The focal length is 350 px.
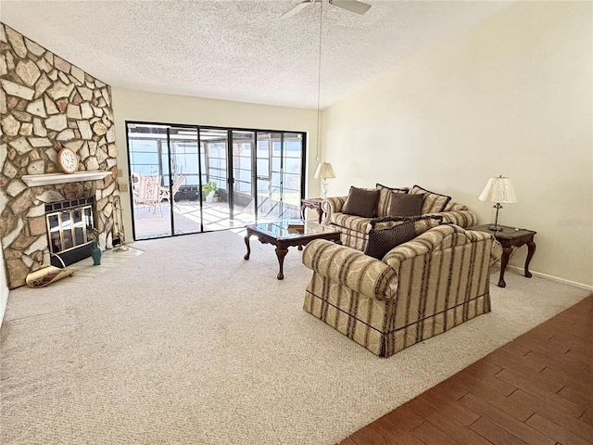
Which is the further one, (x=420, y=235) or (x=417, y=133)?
(x=417, y=133)

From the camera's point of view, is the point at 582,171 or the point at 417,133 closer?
the point at 582,171

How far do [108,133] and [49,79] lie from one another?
4.15ft

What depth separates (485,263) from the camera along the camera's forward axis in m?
3.11

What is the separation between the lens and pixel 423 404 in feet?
6.90

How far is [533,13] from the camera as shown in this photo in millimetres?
4055

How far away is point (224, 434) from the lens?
1851mm

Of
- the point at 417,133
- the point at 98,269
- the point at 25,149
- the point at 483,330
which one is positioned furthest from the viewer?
the point at 417,133

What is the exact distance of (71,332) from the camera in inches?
113

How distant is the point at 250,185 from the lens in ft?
23.1

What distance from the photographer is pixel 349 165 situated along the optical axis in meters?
6.89

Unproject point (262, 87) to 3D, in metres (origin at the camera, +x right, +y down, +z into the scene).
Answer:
(-0.55, -2.21, 5.80)

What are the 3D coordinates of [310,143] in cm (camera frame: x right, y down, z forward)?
(30, -168, 751)

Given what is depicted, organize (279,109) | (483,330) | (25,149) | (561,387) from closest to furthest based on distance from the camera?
(561,387) < (483,330) < (25,149) < (279,109)

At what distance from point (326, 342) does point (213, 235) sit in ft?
12.8

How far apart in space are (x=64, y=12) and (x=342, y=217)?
4076mm

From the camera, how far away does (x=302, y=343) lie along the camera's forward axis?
274cm

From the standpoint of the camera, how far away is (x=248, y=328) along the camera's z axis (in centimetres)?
296

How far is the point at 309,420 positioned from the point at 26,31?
4287 mm

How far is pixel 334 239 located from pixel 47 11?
3.67 m

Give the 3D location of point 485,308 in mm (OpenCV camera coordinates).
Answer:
(1754, 793, 3277)

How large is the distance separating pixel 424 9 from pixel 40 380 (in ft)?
16.1
